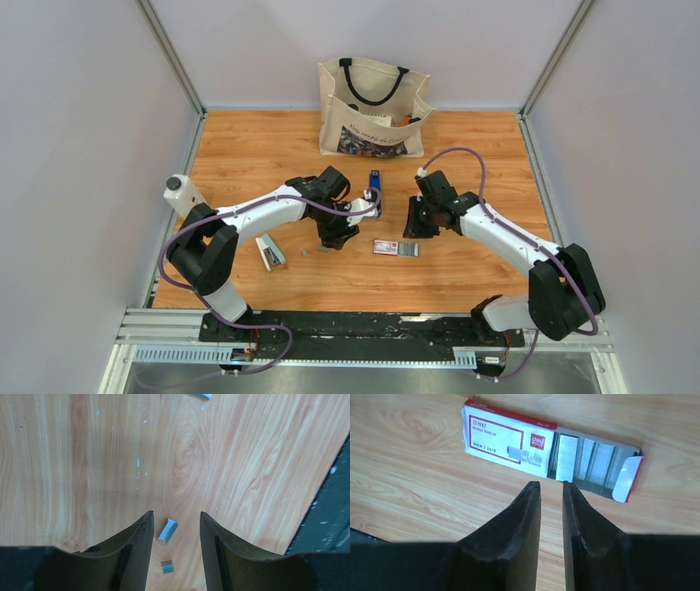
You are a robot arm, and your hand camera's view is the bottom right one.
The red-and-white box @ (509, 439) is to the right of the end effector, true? No.
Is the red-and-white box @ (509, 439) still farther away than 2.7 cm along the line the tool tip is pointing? Yes.
